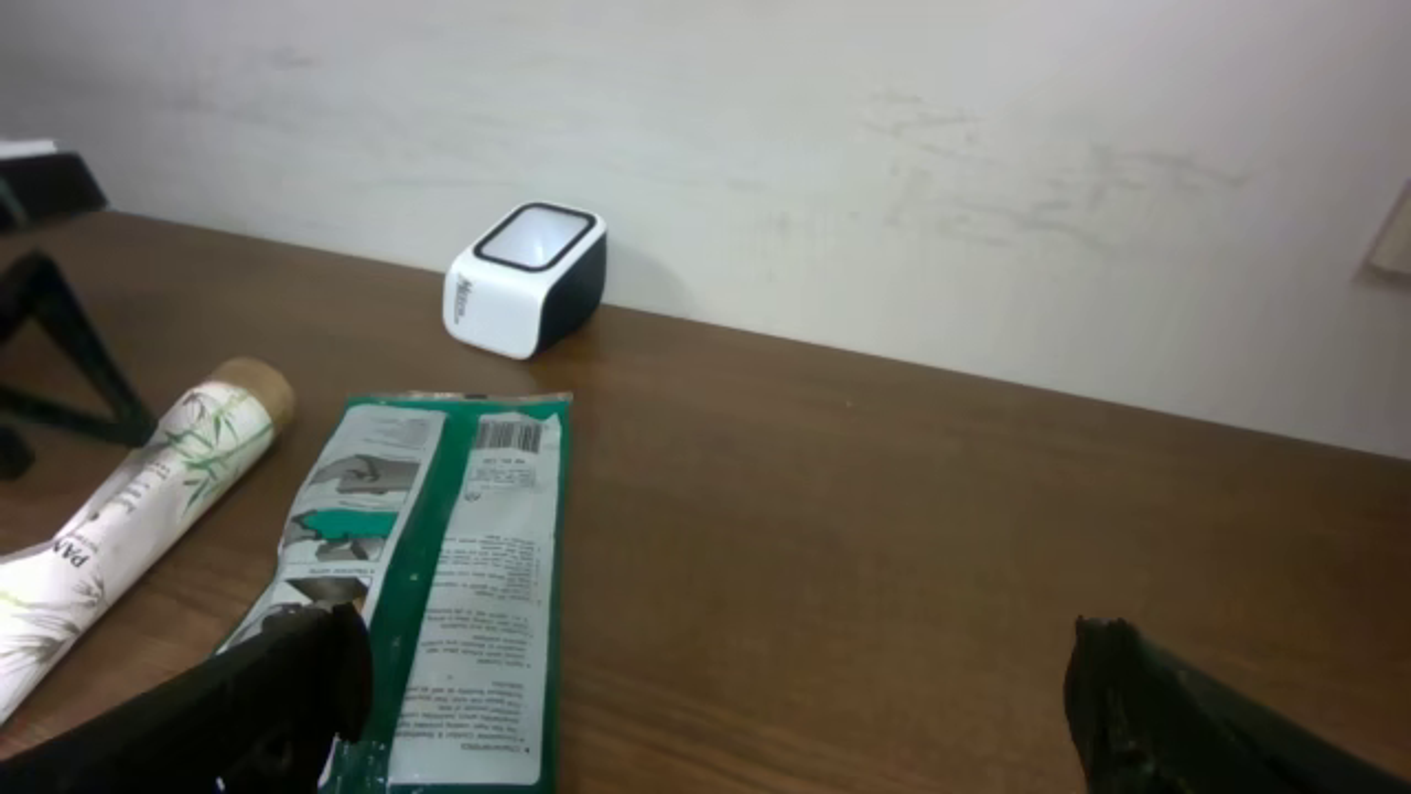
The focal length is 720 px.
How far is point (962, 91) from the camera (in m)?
0.51
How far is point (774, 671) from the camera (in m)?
0.31
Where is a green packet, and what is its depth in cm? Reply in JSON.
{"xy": [424, 526], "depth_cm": 33.8}
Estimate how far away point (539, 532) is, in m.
0.35
